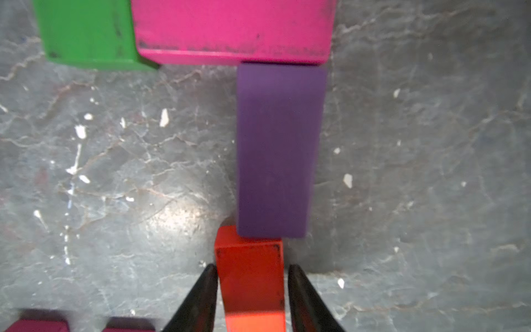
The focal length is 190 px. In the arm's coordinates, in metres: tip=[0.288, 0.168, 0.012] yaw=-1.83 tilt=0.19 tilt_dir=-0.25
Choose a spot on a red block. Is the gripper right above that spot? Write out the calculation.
Red block: pixel (249, 281)
Going straight down, the gripper lands at: (257, 272)
Gap right in the picture ≈ -0.003 m
Gap up in the picture ≈ 0.005 m, after correcting for the viewing angle (in raw pixels, the point is below the landing spot)
Picture right, in the arm's axes = (cos(yaw), sin(yaw)) = (cos(-1.83), sin(-1.83)) = (-0.256, -0.967)
Picture up, in the arm's axes = (-sin(yaw), cos(yaw)) = (0.967, -0.256)
Move = gap right * picture right + gap up * picture up = -0.003 * (-0.256, -0.967) + 0.005 * (0.967, -0.256) = (0.006, 0.002) m
Target = tip + move = (0.288, 0.168) + (0.006, 0.002) = (0.294, 0.170) m
Length of the move = sqrt(0.006^2 + 0.002^2) = 0.006 m
Lined up (within 0.02 m)? 0.006 < 0.02, so yes
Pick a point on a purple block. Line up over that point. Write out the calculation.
Purple block: pixel (275, 150)
Going straight down, the gripper lands at: (257, 272)
Gap right in the picture ≈ 0.006 m
Gap up in the picture ≈ 0.062 m
Picture right, in the arm's axes = (cos(yaw), sin(yaw)) = (cos(-1.83), sin(-1.83)) = (-0.256, -0.967)
Picture up, in the arm's axes = (-sin(yaw), cos(yaw)) = (0.967, -0.256)
Move = gap right * picture right + gap up * picture up = 0.006 * (-0.256, -0.967) + 0.062 * (0.967, -0.256) = (0.058, -0.022) m
Target = tip + move = (0.288, 0.168) + (0.058, -0.022) = (0.346, 0.146) m
Length of the move = sqrt(0.058^2 + (-0.022)^2) = 0.062 m
Lined up already (within 0.02 m)? 0.062 >= 0.02, so no
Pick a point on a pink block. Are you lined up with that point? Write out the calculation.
Pink block: pixel (230, 28)
Going straight down, the gripper lands at: (257, 272)
Gap right in the picture ≈ -0.008 m
Gap up in the picture ≈ 0.096 m
Picture right, in the arm's axes = (cos(yaw), sin(yaw)) = (cos(-1.83), sin(-1.83)) = (-0.256, -0.967)
Picture up, in the arm's axes = (-sin(yaw), cos(yaw)) = (0.967, -0.256)
Move = gap right * picture right + gap up * picture up = -0.008 * (-0.256, -0.967) + 0.096 * (0.967, -0.256) = (0.095, -0.017) m
Target = tip + move = (0.288, 0.168) + (0.095, -0.017) = (0.383, 0.151) m
Length of the move = sqrt(0.095^2 + (-0.017)^2) = 0.097 m
Lined up (within 0.02 m)? 0.097 >= 0.02, so no
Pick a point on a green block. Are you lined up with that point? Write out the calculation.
Green block: pixel (86, 31)
Going straight down, the gripper lands at: (257, 272)
Gap right in the picture ≈ -0.051 m
Gap up in the picture ≈ 0.095 m
Picture right, in the arm's axes = (cos(yaw), sin(yaw)) = (cos(-1.83), sin(-1.83)) = (-0.256, -0.967)
Picture up, in the arm's axes = (-sin(yaw), cos(yaw)) = (0.967, -0.256)
Move = gap right * picture right + gap up * picture up = -0.051 * (-0.256, -0.967) + 0.095 * (0.967, -0.256) = (0.105, 0.025) m
Target = tip + move = (0.288, 0.168) + (0.105, 0.025) = (0.393, 0.193) m
Length of the move = sqrt(0.105^2 + 0.025^2) = 0.108 m
Lined up (within 0.02 m)? 0.108 >= 0.02, so no
